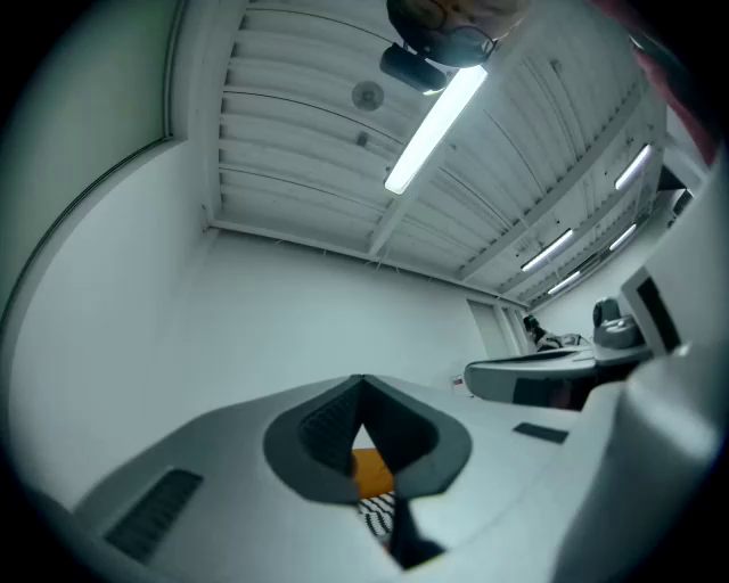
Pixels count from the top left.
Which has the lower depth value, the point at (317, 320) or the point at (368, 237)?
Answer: The point at (317, 320).
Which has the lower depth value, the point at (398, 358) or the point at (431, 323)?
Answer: The point at (398, 358).
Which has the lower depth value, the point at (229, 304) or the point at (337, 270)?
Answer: The point at (229, 304).
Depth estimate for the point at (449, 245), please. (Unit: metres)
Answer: 2.12 m.
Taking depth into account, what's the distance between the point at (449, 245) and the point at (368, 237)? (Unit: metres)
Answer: 1.10 m.
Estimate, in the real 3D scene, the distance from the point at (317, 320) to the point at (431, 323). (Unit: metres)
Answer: 1.39 m.
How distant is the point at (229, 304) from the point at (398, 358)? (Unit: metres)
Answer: 1.59 m.
